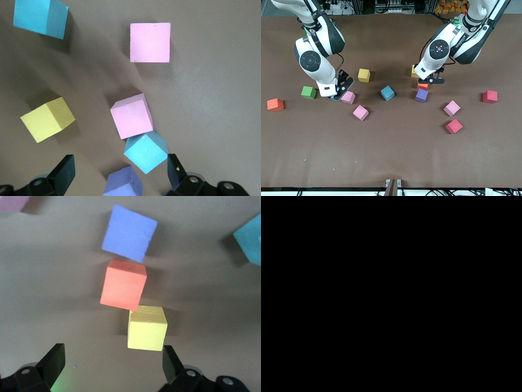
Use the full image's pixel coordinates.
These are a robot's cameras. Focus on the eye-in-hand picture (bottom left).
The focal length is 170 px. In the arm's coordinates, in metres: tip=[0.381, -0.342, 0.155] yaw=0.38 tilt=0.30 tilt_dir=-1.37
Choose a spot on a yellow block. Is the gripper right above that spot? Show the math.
Yellow block: pixel (146, 327)
Where the gripper would land: (121, 305)
Error right in the image ~ 0.041 m
Error up in the image ~ -0.042 m
Image right, in the arm's axes = (cos(yaw), sin(yaw)) = (cos(0.38), sin(0.38)) = (0.929, 0.371)
Image up, in the arm's axes = (-sin(yaw), cos(yaw)) = (-0.371, 0.929)
Move = error right * image right + error up * image up = 0.041 * (0.929, 0.371) + (-0.042) * (-0.371, 0.929) = (0.054, -0.024) m
Goal = tip + move = (0.381, -0.342) + (0.054, -0.024) = (0.435, -0.366) m
Distance to move = sqrt(0.054**2 + (-0.024)**2) = 0.059 m
Lined up (within 0.02 m)? 0.059 >= 0.02, so no
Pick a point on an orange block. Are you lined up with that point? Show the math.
Orange block: pixel (123, 283)
Where the gripper would land: (121, 305)
Error right in the image ~ 0.005 m
Error up in the image ~ 0.036 m
Image right, in the arm's axes = (cos(yaw), sin(yaw)) = (cos(0.38), sin(0.38)) = (0.929, 0.371)
Image up, in the arm's axes = (-sin(yaw), cos(yaw)) = (-0.371, 0.929)
Move = error right * image right + error up * image up = 0.005 * (0.929, 0.371) + 0.036 * (-0.371, 0.929) = (-0.009, 0.035) m
Goal = tip + move = (0.381, -0.342) + (-0.009, 0.035) = (0.372, -0.307) m
Distance to move = sqrt((-0.009)**2 + 0.035**2) = 0.036 m
Lined up (within 0.02 m)? 0.036 >= 0.02, so no
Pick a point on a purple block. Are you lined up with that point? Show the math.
Purple block: pixel (12, 196)
Where the gripper would land: (121, 305)
Error right in the image ~ -0.148 m
Error up in the image ~ 0.157 m
Image right, in the arm's axes = (cos(yaw), sin(yaw)) = (cos(0.38), sin(0.38)) = (0.929, 0.371)
Image up, in the arm's axes = (-sin(yaw), cos(yaw)) = (-0.371, 0.929)
Move = error right * image right + error up * image up = -0.148 * (0.929, 0.371) + 0.157 * (-0.371, 0.929) = (-0.196, 0.091) m
Goal = tip + move = (0.381, -0.342) + (-0.196, 0.091) = (0.185, -0.251) m
Distance to move = sqrt((-0.196)**2 + 0.091**2) = 0.216 m
Lined up (within 0.02 m)? 0.216 >= 0.02, so no
